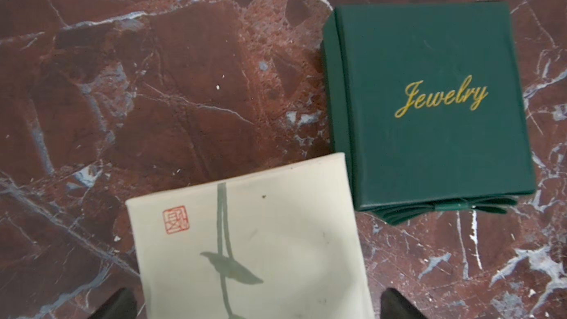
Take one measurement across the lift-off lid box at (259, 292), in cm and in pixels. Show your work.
Real span ≈ 8.5 cm
Opposite edges: (148, 316), (365, 271)
Span in the image = √((365 - 148)² + (316 - 271)²) = 222 px
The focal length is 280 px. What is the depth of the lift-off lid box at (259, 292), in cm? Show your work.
Distance from the camera = focal length · real span / span in the image = 280 · 8.5 / 222 = 10.7 cm
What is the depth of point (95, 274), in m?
0.135
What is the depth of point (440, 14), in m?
0.125
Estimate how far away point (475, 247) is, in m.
0.154
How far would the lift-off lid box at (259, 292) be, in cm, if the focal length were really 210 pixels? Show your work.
Distance from the camera = focal length · real span / span in the image = 210 · 8.5 / 222 = 8.0 cm
